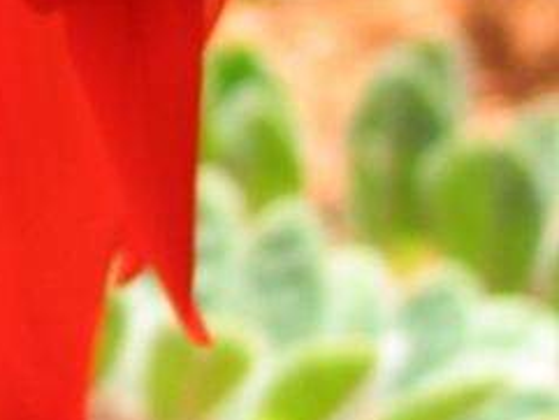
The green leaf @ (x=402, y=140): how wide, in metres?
0.01m

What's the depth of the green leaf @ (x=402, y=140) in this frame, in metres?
0.36m

